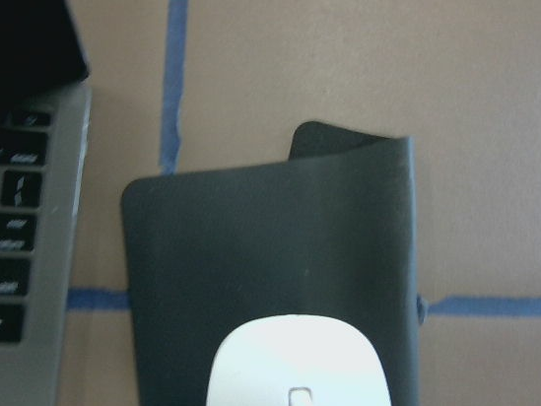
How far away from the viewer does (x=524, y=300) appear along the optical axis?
0.761 ft

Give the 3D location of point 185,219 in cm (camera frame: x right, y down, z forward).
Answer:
(-4.0, 0.8, 21.5)

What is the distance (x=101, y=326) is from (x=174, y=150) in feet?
0.289

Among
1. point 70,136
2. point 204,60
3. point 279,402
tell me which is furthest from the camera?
point 204,60

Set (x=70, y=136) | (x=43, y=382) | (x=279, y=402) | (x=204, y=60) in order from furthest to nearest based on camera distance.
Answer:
1. (x=204, y=60)
2. (x=70, y=136)
3. (x=43, y=382)
4. (x=279, y=402)

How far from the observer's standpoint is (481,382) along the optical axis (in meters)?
0.219

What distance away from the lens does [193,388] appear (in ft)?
0.649

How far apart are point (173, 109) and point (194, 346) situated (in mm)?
114

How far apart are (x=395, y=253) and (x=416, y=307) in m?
0.028

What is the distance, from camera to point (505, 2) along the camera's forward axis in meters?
0.275

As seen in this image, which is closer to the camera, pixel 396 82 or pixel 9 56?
pixel 9 56

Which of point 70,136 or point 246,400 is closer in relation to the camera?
point 246,400

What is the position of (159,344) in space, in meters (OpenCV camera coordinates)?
(-0.049, 0.062, 0.200)

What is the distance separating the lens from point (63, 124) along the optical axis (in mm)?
212

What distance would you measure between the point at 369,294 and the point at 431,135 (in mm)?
93

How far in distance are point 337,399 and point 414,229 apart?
4.53 inches

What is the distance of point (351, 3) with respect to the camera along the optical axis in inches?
10.18

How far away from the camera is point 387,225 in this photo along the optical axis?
8.86 inches

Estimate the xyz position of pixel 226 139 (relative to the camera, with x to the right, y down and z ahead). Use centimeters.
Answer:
(-2.2, -3.2, 22.9)

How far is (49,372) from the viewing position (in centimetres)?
18.8

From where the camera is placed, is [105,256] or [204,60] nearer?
[105,256]

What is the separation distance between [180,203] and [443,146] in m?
0.141

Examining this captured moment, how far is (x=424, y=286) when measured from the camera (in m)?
0.226
